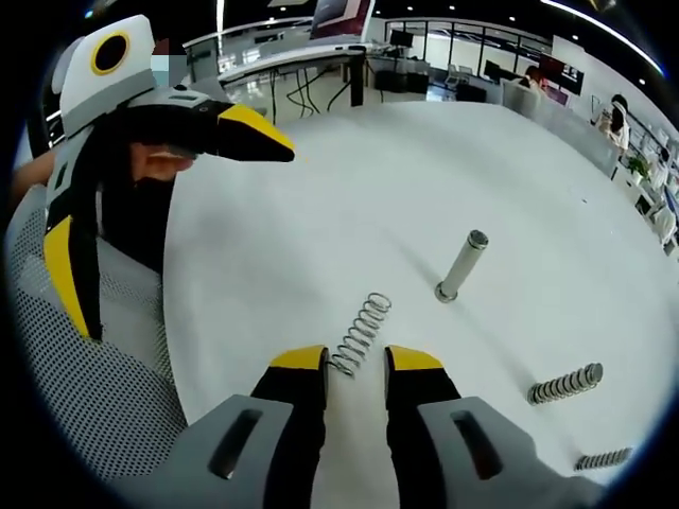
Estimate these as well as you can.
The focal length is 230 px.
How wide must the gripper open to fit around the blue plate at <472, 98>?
not in this picture

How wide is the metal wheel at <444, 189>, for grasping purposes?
no metal wheel visible

